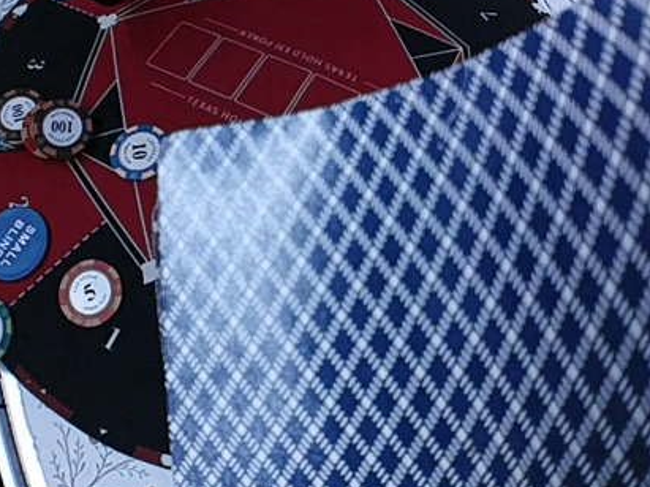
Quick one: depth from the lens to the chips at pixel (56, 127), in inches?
about 12.1 inches
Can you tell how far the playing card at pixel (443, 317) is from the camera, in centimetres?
about 5.0 centimetres
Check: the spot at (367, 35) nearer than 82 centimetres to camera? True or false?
true
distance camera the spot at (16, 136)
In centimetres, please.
about 30.9 centimetres
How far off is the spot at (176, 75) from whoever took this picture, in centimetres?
about 34.6 centimetres
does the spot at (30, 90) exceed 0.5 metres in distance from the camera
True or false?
false
